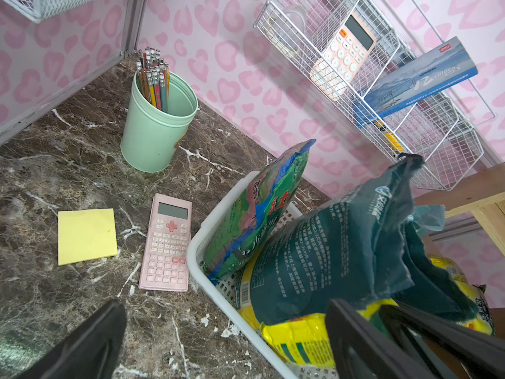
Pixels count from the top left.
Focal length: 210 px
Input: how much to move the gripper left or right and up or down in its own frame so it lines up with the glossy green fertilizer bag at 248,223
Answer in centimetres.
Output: 3.0 centimetres to the right and 7.7 centimetres down
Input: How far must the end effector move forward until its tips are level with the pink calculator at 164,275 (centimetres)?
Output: Roughly 19.4 centimetres
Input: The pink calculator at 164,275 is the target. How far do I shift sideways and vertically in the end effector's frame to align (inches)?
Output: 4.0 inches to the left and 7.5 inches down
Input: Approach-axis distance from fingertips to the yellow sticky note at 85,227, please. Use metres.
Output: Roughly 0.212 metres
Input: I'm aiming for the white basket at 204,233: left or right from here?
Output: Left
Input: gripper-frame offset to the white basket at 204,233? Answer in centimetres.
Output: 3.3 centimetres to the left, 11.6 centimetres down and 20.2 centimetres forward
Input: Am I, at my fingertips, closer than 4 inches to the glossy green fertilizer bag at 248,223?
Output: No
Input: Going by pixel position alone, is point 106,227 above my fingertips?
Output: Yes
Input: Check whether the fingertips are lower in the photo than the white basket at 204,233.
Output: Yes
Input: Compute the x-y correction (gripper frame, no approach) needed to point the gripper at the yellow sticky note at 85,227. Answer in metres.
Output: 0.220 metres to the left and 0.113 metres down
